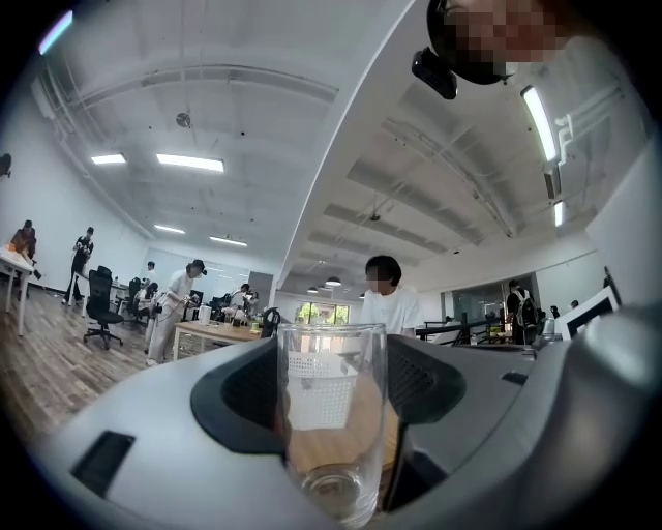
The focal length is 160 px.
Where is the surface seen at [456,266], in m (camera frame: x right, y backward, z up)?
(5.047, -5.158, -0.141)

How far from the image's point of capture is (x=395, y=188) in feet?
10.041

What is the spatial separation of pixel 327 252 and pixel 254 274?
9.899 ft

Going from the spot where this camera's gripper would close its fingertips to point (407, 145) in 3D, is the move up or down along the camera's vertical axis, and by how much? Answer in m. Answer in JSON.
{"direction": "up", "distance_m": 1.737}

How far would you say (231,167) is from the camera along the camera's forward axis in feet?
8.827

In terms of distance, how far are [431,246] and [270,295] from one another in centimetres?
644.9

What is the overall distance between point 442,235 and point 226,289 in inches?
305.39

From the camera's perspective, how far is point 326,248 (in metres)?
6.253

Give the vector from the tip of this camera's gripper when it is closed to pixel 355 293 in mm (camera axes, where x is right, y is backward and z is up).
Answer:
(1368, -7784, -1519)

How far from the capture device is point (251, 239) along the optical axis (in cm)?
568.1

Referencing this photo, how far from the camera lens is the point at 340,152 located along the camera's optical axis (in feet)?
3.066

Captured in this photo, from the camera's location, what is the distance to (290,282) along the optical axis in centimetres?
695.7

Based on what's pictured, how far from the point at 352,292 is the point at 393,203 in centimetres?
534.2

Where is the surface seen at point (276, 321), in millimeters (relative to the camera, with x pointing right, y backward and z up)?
(-434, -1230, -490)

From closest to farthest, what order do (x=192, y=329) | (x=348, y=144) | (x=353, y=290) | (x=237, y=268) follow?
(x=348, y=144), (x=192, y=329), (x=237, y=268), (x=353, y=290)

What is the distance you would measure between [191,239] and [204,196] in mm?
2215

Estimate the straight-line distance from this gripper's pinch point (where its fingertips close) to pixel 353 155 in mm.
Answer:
1169

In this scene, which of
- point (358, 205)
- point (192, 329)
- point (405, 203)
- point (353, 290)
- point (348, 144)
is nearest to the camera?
point (348, 144)

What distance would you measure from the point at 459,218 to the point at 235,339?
5.637 metres

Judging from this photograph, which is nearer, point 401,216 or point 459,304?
point 401,216

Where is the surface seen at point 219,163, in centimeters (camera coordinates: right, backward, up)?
(-149.6, -167.8, 137.8)

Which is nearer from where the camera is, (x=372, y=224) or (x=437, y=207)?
(x=437, y=207)

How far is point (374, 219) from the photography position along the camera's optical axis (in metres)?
2.847

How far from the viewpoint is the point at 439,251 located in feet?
18.389

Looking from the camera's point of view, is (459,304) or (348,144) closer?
(348,144)

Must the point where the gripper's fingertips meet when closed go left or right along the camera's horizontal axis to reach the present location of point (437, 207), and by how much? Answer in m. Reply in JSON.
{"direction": "right", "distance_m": 2.735}

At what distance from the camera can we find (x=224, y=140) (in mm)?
2075
